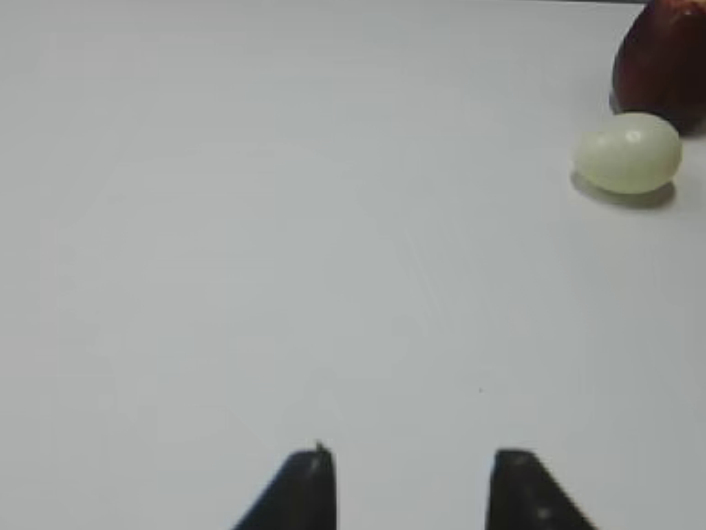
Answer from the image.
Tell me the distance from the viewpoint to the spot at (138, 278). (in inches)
18
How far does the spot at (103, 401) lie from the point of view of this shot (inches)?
16
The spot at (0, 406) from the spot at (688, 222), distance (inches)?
14
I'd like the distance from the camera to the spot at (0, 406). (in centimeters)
40
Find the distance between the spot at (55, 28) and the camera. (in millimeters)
620
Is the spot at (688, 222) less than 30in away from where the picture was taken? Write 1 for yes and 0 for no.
1
